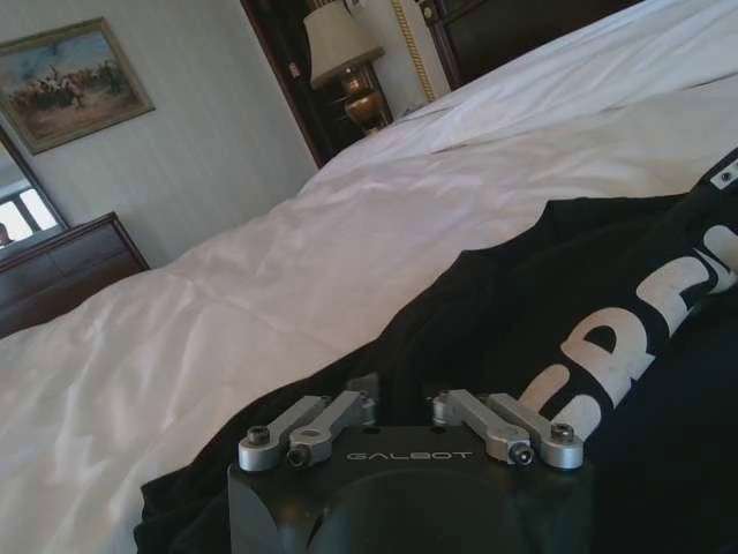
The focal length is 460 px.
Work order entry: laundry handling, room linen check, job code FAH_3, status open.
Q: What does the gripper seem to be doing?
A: Handling or folding a black garment
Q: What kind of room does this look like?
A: A bedroom or hotel room
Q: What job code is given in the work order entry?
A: FAH_3
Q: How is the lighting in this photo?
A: Soft and rather dim indoors
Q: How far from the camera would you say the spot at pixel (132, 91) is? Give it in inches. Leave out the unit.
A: 116.6
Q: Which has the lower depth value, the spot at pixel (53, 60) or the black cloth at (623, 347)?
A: black cloth at (623, 347)
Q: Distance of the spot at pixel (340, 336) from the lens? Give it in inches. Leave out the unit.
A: 13.5
